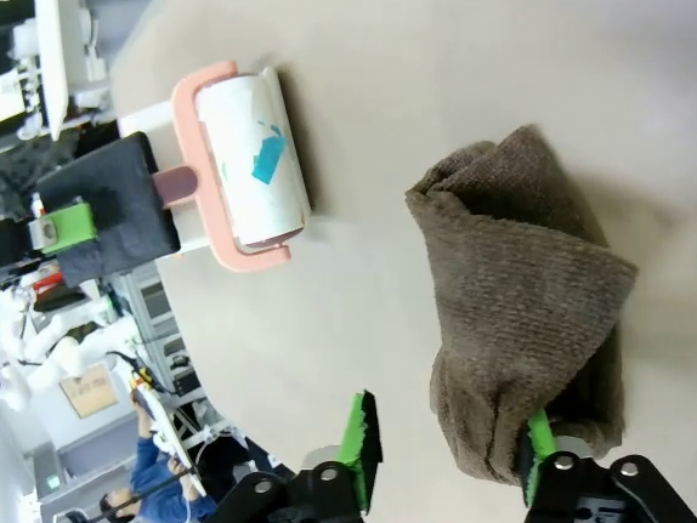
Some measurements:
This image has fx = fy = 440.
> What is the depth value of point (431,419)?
0.28 metres
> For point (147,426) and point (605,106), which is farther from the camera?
point (147,426)
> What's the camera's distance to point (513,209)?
0.17 metres
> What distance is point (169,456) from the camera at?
2.10 metres
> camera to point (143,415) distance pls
2.26 metres
